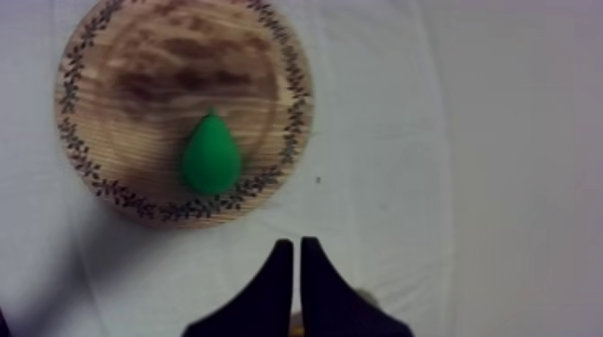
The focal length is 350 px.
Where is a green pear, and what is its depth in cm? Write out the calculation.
Position in the image: (212, 156)
Edges: (190, 187), (231, 135)
Apparent span = √((231 - 190)² + (187 - 135)²) = 66 px
Physical span ≈ 6.6 cm
Depth = focal length · physical span / apparent span = 350 · 6.6 / 66 = 35.0 cm
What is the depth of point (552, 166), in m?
0.390
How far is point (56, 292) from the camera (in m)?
0.300
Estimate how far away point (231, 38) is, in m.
0.380
